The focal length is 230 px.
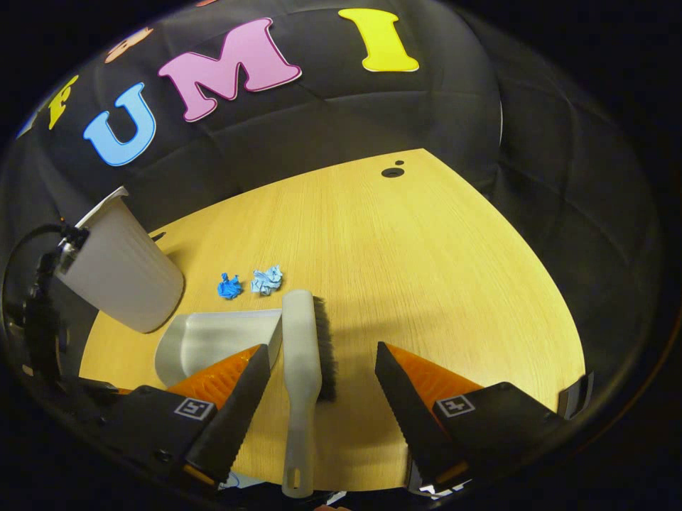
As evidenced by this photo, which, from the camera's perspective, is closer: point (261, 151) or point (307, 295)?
point (307, 295)

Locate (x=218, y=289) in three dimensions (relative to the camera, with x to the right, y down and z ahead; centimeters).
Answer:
(-18.3, 5.8, 30.1)

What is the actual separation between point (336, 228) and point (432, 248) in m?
0.163

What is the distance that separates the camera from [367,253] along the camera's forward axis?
1.063 ft

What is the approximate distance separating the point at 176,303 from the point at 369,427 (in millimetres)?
372

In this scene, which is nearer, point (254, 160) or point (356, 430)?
point (356, 430)

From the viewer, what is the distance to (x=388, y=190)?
17.10 inches

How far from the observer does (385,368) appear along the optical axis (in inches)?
4.85

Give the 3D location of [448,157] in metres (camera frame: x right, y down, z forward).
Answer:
(0.333, -0.333, 0.574)

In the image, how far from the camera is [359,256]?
0.323 metres

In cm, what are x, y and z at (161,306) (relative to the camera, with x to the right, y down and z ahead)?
(-30.1, 9.8, 28.6)

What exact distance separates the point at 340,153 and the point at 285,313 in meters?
0.515

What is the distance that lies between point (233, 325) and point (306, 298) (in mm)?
131

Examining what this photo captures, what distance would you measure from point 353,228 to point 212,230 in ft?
1.176

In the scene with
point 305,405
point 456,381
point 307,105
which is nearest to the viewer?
point 456,381

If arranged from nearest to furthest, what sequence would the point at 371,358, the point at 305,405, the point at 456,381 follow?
the point at 456,381 < the point at 305,405 < the point at 371,358

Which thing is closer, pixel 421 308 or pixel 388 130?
pixel 421 308

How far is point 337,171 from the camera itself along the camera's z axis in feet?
1.823

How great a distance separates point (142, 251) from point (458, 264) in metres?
0.466

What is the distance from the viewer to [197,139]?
454 mm

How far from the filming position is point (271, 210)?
484mm

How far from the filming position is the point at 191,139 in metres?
0.449

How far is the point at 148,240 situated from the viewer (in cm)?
28.0
